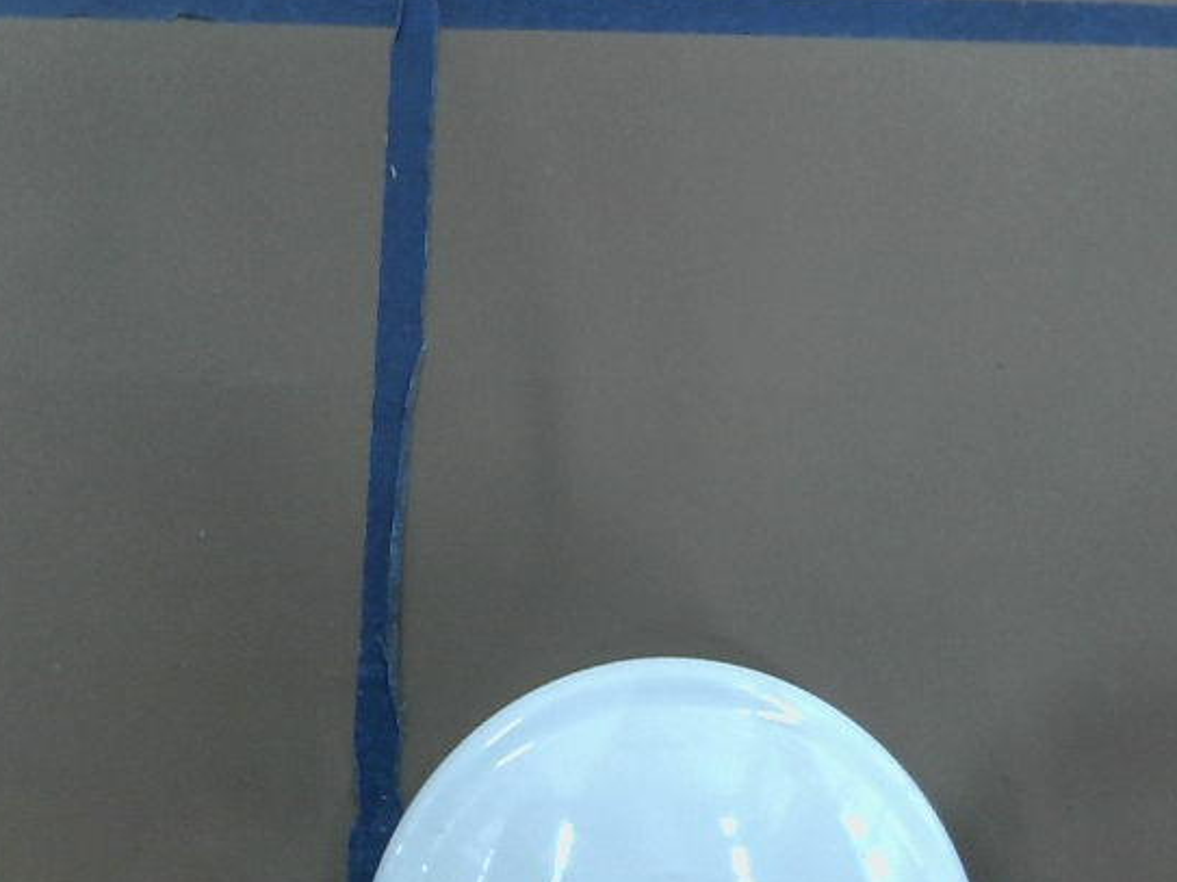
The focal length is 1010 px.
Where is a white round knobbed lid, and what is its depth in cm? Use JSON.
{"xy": [660, 781], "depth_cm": 19.0}
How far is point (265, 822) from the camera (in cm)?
19.4
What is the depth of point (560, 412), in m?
0.205
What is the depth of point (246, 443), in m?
0.204
